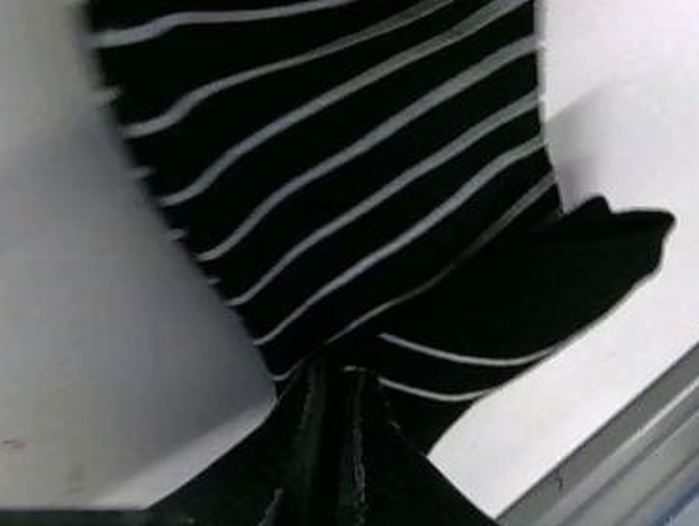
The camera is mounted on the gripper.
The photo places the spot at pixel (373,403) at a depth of 5 in.
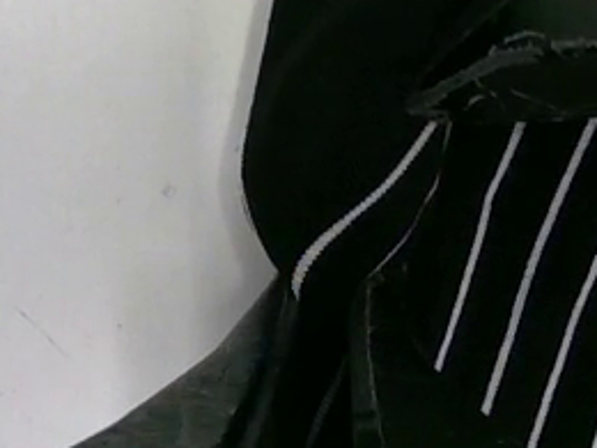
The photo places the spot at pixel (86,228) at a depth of 6 in.
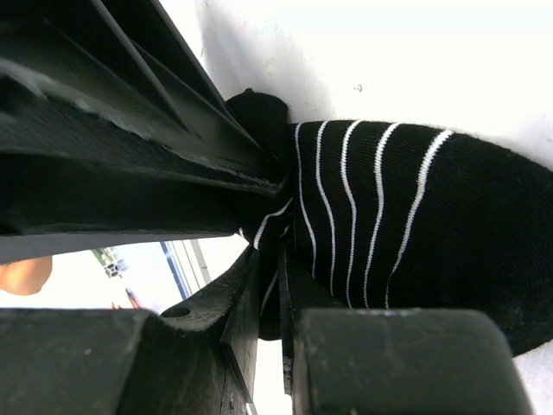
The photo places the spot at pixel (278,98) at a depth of 5 in.
